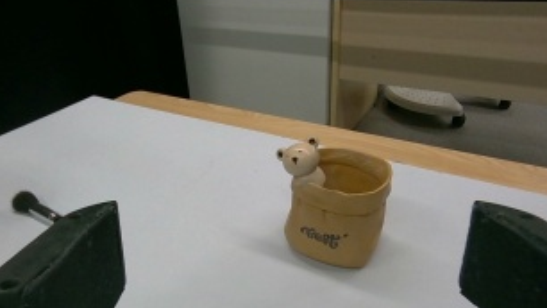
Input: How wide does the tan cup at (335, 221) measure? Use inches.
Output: 2.7 inches
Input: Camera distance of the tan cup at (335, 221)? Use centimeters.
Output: 29.3 centimeters
